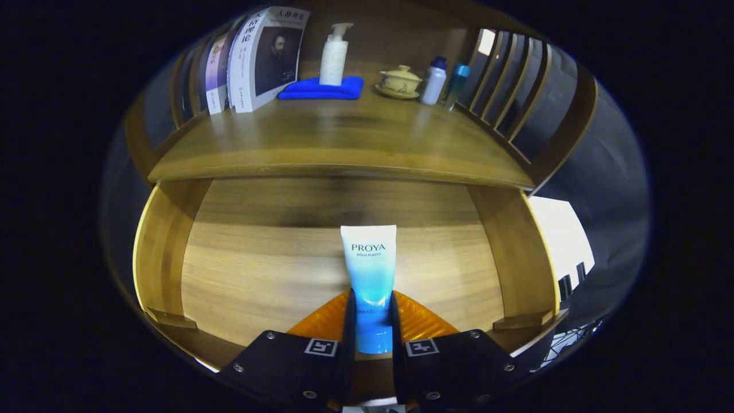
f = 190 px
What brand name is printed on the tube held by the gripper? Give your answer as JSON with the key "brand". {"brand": "PROYA"}
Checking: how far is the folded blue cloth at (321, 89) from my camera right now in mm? roughly 231 millimetres
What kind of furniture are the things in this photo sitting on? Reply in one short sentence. They are on a wooden shelf unit.
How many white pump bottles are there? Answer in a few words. Just one
